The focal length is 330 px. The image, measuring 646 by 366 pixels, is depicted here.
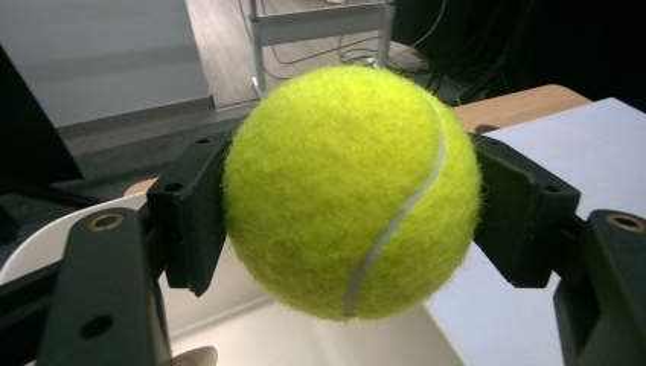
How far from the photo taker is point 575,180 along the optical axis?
1.403ft

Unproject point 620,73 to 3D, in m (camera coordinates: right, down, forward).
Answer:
(1.069, -0.391, 1.178)

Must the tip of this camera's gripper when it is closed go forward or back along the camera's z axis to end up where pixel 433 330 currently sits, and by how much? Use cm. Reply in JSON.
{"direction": "forward", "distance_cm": 4.2}

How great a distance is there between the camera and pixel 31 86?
142.3cm

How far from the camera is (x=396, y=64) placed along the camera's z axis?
2.168 meters

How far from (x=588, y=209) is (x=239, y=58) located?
2.231m

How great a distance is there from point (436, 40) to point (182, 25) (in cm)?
133.9

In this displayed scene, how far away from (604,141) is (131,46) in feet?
5.656

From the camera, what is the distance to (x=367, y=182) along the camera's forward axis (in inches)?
2.77

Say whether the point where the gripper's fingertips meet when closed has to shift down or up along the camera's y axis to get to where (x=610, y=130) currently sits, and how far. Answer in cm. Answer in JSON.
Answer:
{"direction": "up", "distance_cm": 7.8}

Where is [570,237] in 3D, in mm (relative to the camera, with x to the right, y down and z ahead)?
(57, 12, 75)

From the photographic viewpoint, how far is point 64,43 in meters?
1.381

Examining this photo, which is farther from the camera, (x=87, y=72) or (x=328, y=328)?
(x=87, y=72)

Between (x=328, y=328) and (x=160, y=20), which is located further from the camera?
(x=160, y=20)

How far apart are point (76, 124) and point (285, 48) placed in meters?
1.391

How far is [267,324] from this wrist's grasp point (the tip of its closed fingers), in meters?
0.228

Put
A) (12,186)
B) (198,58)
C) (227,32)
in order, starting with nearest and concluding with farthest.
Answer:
(12,186), (198,58), (227,32)

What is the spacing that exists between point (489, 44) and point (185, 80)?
1.529 m

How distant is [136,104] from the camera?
165.0 centimetres

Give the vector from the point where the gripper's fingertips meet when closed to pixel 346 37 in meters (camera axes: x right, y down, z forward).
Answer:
(0.177, -1.104, 2.401)

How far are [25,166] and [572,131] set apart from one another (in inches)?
62.23

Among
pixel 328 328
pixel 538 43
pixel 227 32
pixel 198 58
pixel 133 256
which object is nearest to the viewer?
pixel 133 256

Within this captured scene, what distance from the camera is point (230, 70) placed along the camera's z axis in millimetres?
2116

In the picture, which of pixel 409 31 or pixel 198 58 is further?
pixel 409 31

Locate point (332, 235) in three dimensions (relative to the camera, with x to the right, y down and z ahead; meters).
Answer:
(0.002, 0.012, 0.073)

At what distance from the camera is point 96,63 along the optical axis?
147.3cm

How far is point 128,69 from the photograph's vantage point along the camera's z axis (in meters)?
1.543
